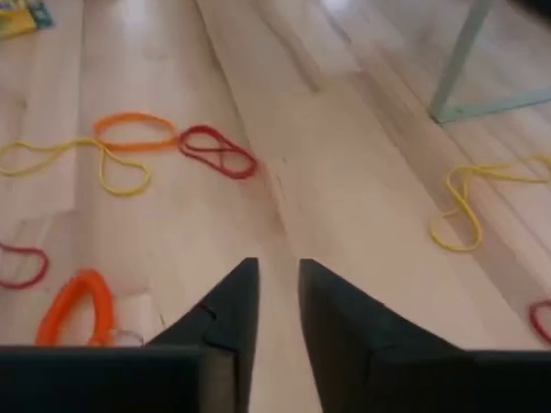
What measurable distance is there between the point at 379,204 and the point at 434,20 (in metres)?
0.299

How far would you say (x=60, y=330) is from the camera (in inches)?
7.98

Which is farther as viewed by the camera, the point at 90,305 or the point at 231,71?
the point at 231,71

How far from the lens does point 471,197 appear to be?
27.8 centimetres

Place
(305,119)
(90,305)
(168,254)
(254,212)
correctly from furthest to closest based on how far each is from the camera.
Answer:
1. (305,119)
2. (254,212)
3. (168,254)
4. (90,305)

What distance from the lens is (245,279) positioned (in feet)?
0.285

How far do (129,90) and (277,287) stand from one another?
24.1 cm

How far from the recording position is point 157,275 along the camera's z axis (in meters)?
0.227

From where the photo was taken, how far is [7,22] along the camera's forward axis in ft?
1.277

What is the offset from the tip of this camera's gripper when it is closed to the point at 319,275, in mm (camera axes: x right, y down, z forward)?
(8, -2, -18)

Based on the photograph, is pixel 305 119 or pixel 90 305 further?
pixel 305 119

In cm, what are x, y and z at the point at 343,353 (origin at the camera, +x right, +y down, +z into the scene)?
(1.2, 2.7, 6.9)

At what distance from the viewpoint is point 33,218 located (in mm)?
249

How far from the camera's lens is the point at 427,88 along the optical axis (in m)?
0.359

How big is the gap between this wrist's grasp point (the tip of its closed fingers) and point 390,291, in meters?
0.141

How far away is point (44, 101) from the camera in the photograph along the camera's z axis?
32.7cm

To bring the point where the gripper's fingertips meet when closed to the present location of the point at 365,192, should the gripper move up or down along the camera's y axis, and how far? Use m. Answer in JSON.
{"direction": "up", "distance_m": 0.030}

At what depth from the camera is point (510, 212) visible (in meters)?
0.271

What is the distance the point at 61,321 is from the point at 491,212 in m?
0.290

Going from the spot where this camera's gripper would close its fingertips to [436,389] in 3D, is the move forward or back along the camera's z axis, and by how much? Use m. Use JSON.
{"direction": "back", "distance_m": 0.067}

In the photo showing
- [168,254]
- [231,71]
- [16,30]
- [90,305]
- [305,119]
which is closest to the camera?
[90,305]

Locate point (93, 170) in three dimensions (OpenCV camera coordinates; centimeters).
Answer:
(-14.1, -2.8, 27.9)

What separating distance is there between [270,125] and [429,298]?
0.597 ft

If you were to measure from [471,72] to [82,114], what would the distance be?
0.373m

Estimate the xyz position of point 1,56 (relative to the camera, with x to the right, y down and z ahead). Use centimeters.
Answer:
(-28.9, -15.9, 37.1)

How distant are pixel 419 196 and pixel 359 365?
0.235 metres

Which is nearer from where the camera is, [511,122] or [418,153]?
[418,153]
